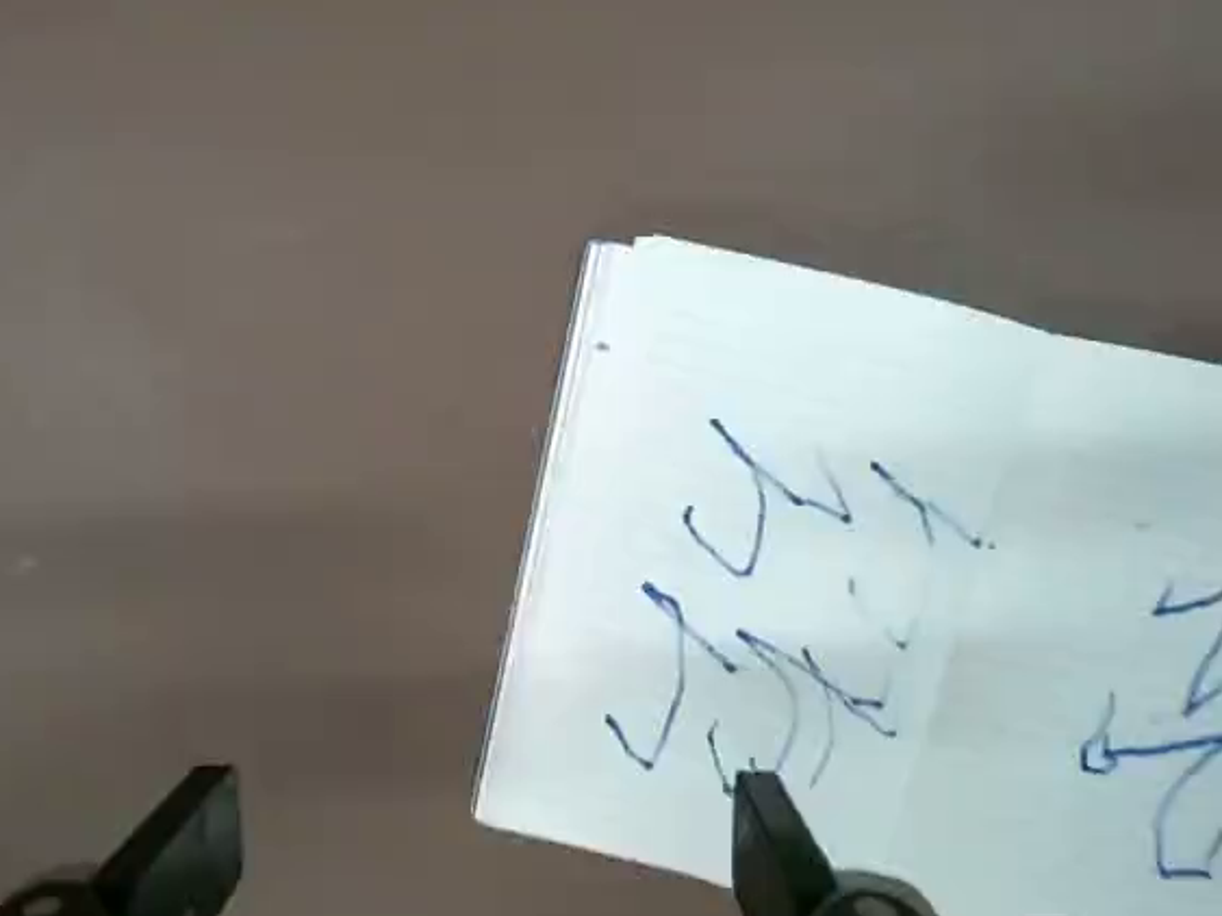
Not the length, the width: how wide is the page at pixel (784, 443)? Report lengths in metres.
I'd put it at 0.146 m.
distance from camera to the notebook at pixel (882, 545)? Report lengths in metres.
Roughly 0.283 m.
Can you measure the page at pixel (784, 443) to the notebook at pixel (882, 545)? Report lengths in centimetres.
Close to 4.8 cm.
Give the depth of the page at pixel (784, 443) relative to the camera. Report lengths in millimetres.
Close to 281 mm.
